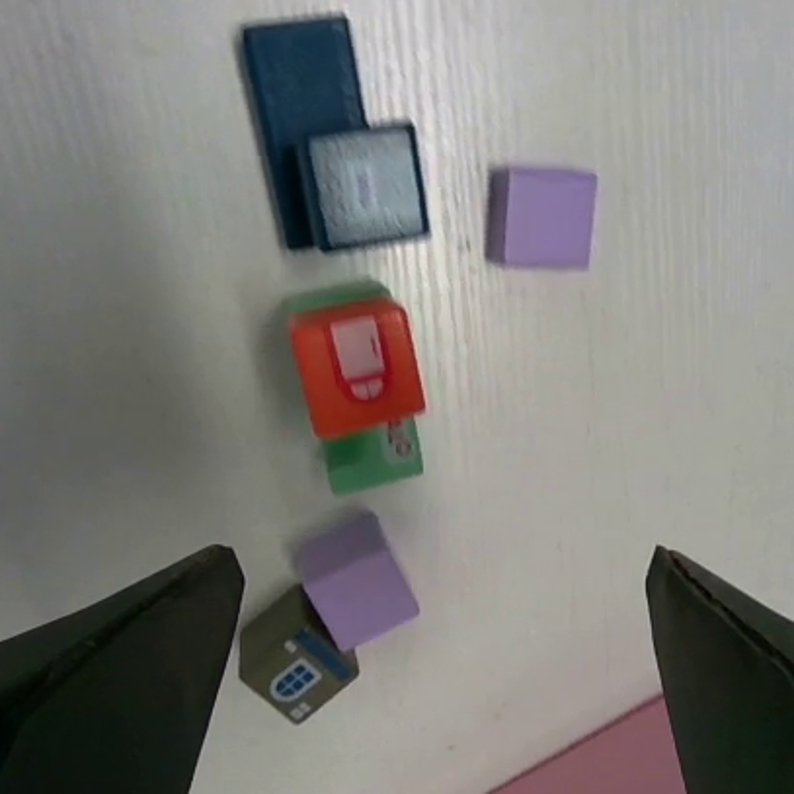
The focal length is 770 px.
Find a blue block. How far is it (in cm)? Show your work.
Position in the image: (299, 63)
Edges: (261, 140), (363, 121)
Size in pixels = √((363 − 261)² + (140 − 121)²) = 104 px
Real size ≈ 2.9 cm
Distance from the camera = focal length × real size ÷ size in pixels = 770 × 2.9 ÷ 104 = 21.5 cm
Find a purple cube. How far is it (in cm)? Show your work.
Position in the image: (354, 584)
Edges: (330, 532), (381, 635)
Size in pixels = √((381 − 330)² + (635 − 532)²) = 115 px
Real size ≈ 4.0 cm
Distance from the camera = focal length × real size ÷ size in pixels = 770 × 4.0 ÷ 115 = 26.8 cm
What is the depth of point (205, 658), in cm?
13.2
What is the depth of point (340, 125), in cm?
21.6
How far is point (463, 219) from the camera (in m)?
0.248
